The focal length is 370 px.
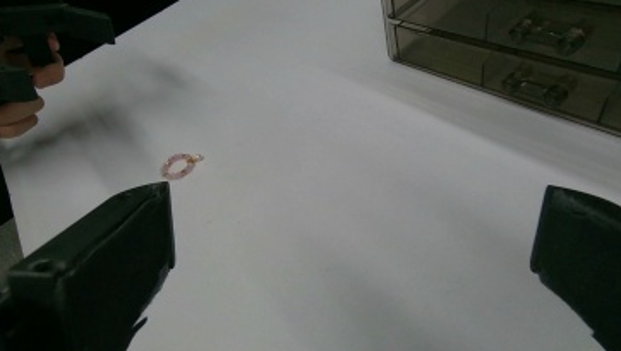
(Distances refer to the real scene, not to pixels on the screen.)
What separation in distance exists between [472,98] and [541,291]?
13.5 centimetres

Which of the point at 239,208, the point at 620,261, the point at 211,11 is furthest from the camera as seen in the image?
the point at 211,11

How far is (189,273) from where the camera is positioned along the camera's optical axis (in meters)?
0.23

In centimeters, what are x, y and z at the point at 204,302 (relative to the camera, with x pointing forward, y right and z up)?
(21.5, -6.0, -7.2)

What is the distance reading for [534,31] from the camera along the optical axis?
0.20 meters

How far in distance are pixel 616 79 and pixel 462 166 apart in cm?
8.6

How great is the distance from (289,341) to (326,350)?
20 mm

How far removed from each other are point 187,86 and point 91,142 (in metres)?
0.11

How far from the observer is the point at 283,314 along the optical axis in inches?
7.70

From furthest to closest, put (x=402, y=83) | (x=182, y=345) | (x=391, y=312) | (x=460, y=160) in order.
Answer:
1. (x=402, y=83)
2. (x=460, y=160)
3. (x=182, y=345)
4. (x=391, y=312)

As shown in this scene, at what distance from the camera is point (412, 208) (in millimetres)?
212

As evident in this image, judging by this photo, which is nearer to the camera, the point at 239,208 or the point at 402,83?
the point at 239,208

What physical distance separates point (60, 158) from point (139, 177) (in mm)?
115

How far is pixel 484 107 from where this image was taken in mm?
243

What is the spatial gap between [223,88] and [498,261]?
27.5cm

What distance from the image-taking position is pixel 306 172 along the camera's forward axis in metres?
0.25

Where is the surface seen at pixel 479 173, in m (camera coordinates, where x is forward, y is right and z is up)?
(0.212, 0.097, 0.001)

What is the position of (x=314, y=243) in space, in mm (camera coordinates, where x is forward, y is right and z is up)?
(217, 3, -40)

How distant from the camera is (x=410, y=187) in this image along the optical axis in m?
0.22

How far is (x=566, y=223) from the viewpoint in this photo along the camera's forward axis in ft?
0.25

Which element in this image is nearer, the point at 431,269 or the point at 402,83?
the point at 431,269

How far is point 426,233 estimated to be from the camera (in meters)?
0.20

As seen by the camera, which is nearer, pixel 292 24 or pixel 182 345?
pixel 182 345
